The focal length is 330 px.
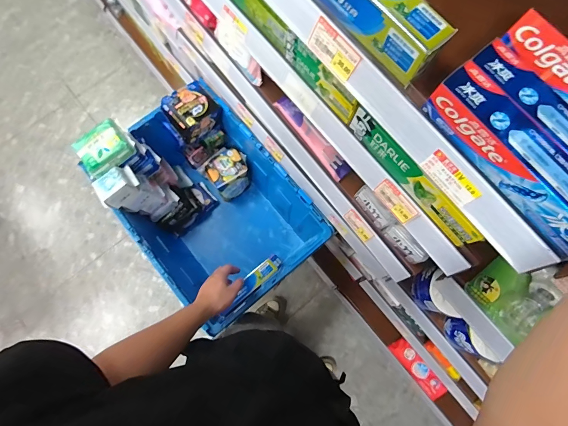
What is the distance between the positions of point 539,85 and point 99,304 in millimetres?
1756

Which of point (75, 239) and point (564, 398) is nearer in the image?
point (564, 398)

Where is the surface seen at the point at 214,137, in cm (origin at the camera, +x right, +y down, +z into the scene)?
(-21.6, -23.6, 102.4)

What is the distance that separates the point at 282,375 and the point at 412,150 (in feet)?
1.205

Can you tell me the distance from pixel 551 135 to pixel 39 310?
6.351ft

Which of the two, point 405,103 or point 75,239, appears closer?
point 405,103

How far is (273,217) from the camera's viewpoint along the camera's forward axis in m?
1.156

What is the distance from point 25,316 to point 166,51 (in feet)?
4.461

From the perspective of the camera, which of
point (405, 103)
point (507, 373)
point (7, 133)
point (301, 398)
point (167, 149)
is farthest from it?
point (7, 133)

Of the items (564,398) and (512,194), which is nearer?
(564,398)

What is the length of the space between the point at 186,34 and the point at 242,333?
807 mm

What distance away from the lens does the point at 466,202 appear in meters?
0.348

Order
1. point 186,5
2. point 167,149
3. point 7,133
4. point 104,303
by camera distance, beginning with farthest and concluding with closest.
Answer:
1. point 7,133
2. point 104,303
3. point 167,149
4. point 186,5

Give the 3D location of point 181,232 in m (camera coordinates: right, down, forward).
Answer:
(-0.360, 0.067, 1.147)

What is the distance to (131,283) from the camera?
1.581 m

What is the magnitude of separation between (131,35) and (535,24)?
191.5 cm

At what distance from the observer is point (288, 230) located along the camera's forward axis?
1155 mm

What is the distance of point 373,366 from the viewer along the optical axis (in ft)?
5.045

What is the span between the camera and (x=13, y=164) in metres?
1.712

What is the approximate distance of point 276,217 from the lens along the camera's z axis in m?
1.152

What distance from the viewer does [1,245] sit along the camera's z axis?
1.604 m

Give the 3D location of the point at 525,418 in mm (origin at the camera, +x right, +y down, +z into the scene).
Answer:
(202, 171, 272)

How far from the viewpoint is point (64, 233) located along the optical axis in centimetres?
162.3
